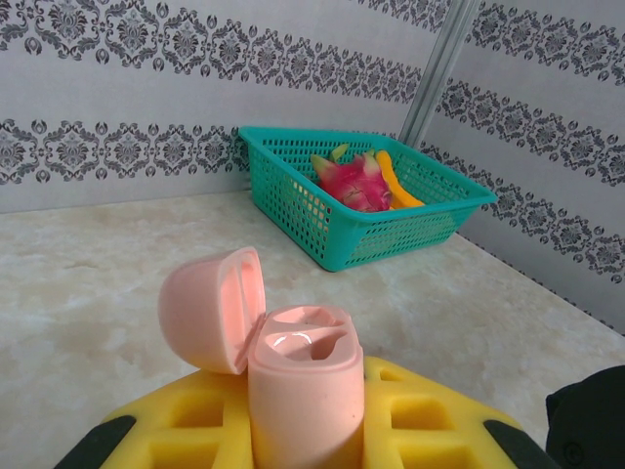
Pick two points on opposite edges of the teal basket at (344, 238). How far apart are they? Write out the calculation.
True size ≈ 33.9 cm
Edge pixels: (253, 197), (476, 208)
Size in the image = √((476 − 253)² + (208 − 197)²) = 223 px
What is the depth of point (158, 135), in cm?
48.1
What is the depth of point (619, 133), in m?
0.582
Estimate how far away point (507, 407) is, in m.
0.369
